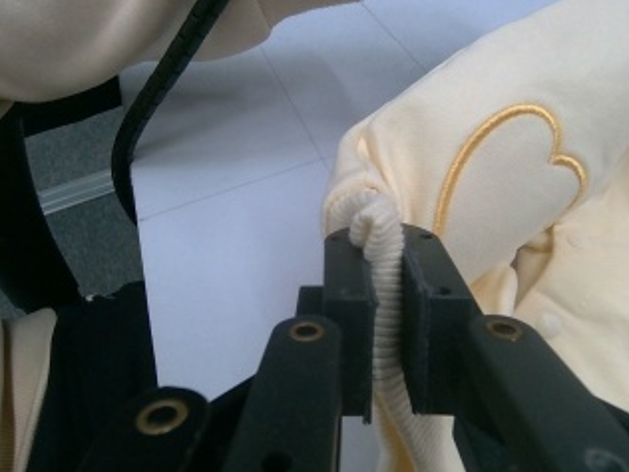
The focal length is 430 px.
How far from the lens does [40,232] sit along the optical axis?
0.36 metres

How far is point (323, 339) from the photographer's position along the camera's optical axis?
6.8 cm

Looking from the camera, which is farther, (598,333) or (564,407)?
(598,333)

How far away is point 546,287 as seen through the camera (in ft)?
0.57

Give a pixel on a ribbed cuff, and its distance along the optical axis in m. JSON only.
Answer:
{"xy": [385, 275], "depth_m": 0.094}

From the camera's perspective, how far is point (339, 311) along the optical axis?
0.256 ft

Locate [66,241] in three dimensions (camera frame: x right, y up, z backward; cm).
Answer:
(-61.3, -1.5, -110.4)

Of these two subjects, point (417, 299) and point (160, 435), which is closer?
point (160, 435)

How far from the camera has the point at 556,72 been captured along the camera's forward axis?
151 mm

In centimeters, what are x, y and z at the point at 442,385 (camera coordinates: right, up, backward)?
(2.3, -2.7, -7.6)

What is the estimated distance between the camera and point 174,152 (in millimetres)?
274

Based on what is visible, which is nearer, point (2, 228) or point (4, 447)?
point (4, 447)

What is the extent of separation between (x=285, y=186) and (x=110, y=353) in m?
0.16

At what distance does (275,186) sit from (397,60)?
138 mm

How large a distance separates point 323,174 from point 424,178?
0.371 ft

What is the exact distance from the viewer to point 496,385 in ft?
0.19

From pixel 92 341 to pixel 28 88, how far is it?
6.33 inches

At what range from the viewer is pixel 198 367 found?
190mm
